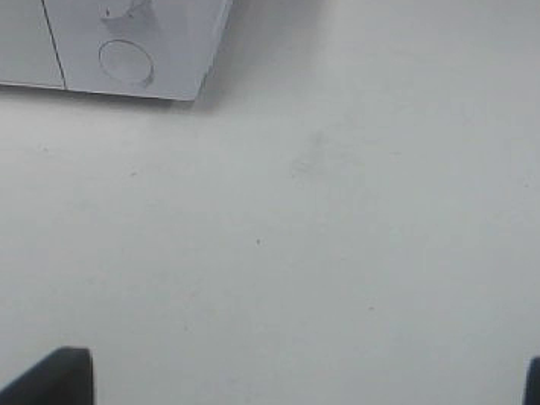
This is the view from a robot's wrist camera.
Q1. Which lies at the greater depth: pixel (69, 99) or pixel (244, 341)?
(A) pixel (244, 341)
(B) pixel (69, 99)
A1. (B) pixel (69, 99)

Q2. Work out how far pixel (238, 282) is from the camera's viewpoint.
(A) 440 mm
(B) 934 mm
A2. (A) 440 mm

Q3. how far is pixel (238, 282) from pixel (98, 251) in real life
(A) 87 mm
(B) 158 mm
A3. (A) 87 mm

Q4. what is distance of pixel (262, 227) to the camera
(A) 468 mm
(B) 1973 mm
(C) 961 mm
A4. (A) 468 mm

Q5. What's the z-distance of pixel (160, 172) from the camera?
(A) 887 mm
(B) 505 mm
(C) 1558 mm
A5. (B) 505 mm

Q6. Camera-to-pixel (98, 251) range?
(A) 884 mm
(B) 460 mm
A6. (B) 460 mm

